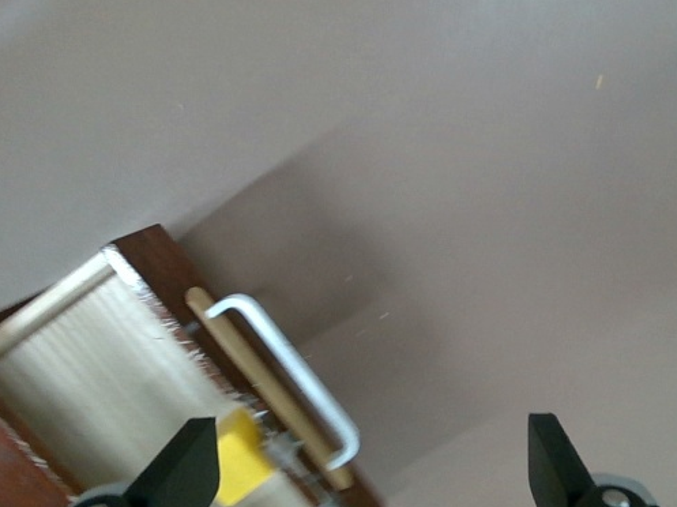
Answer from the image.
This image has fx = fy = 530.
How far must the end effector travel sideways and vertically to aim directly at the block near [239, 461]? Reply in plain English.
Approximately 119 mm to the left and 144 mm down.
Am I, at my fingertips, closer than 200 mm to the drawer near [93, 370]? Write 1 for yes and 0 for no.
0
What forward advance puts the fingertips level with the block near [239, 461]? Reply in plain English.
Roughly 229 mm ahead of the tips.
